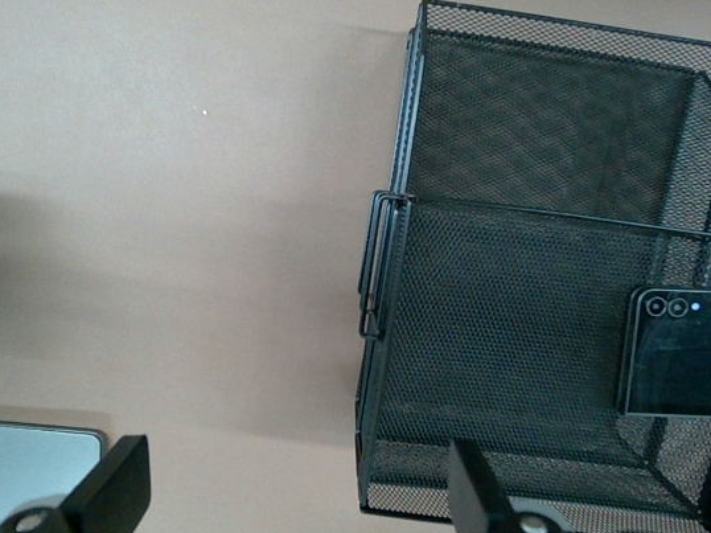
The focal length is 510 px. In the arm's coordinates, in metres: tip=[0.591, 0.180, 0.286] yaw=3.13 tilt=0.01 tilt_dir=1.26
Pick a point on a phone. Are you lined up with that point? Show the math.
Phone: pixel (687, 336)
Spot straight below the gripper: (323, 291)
Offset right in the picture ≈ 0.227 m
Offset up in the picture ≈ -0.005 m
Picture right, in the arm's axes = (cos(yaw), sin(yaw)) = (cos(3.13), sin(3.13)) = (-1.000, 0.012)
Picture up, in the arm's axes = (-sin(yaw), cos(yaw)) = (-0.012, -1.000)
Move = offset right * picture right + offset up * picture up = 0.227 * (-1.000, 0.012) + (-0.005) * (-0.012, -1.000) = (-0.227, 0.008) m
Target = tip + move = (0.591, 0.180) + (-0.227, 0.008) = (0.364, 0.188) m
Distance to move = sqrt((-0.227)^2 + 0.008^2) = 0.227 m
Lined up (within 0.02 m)? 0.227 >= 0.02, so no
